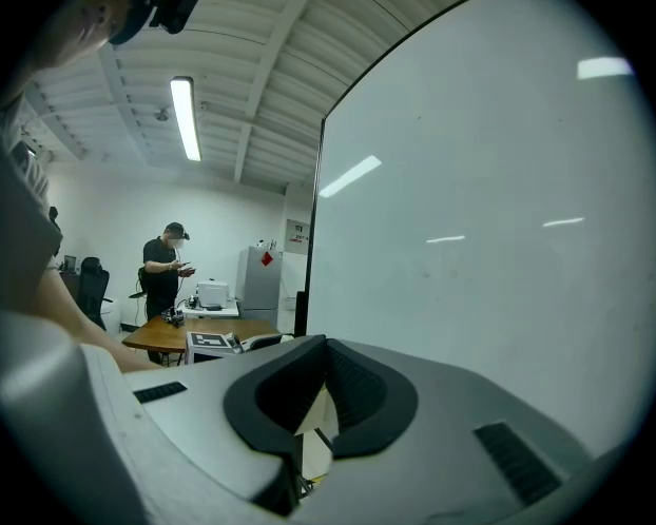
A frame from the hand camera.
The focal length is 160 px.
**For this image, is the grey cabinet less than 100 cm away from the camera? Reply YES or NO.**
NO

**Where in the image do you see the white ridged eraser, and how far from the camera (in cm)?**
This image doesn't seem to have a white ridged eraser in it.

